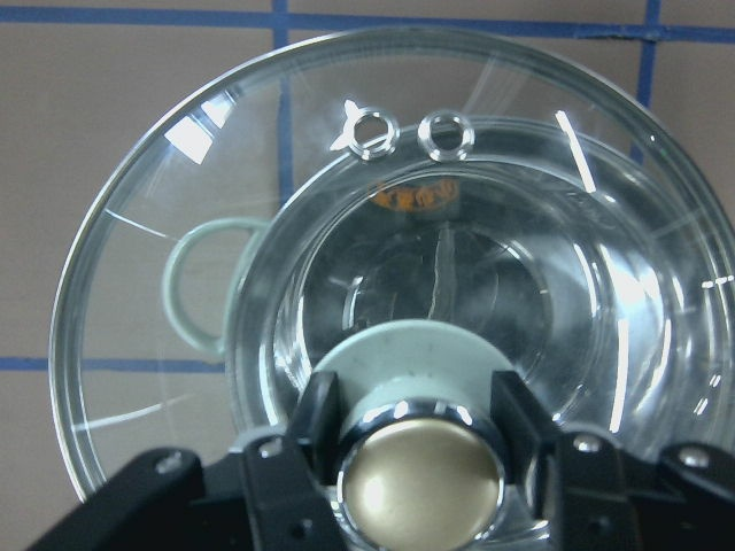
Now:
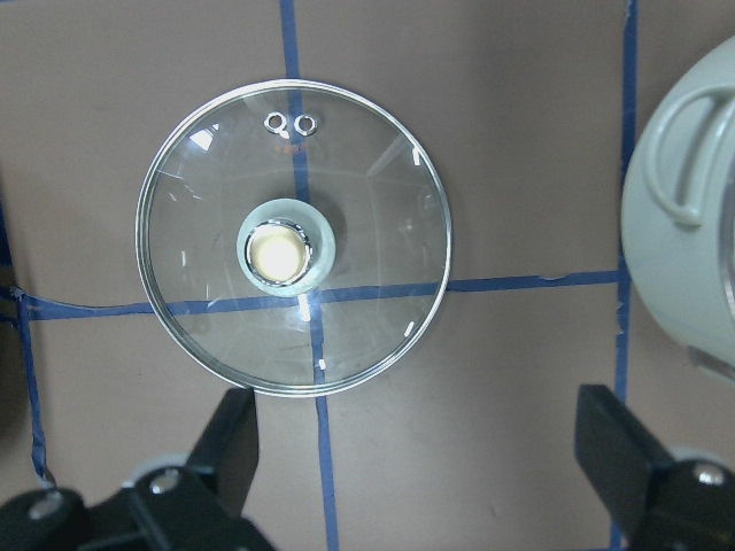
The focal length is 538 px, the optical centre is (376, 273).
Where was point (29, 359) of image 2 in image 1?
out of view
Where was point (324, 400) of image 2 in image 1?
out of view
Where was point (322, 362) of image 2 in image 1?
out of view
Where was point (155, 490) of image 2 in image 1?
on the gripper
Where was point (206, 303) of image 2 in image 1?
out of view
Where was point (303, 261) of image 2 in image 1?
out of view
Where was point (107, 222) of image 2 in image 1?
out of view
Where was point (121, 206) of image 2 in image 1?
out of view
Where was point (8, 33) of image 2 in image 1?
out of view
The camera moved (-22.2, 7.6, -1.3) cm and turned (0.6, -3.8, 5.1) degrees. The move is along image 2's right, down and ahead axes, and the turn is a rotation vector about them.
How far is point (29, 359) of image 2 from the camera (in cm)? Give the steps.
Same point in image 1: out of view, so can't triangulate
Depth ≈ 43.0 cm
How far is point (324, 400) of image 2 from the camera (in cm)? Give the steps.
Same point in image 1: out of view, so can't triangulate
Depth ≈ 43.2 cm
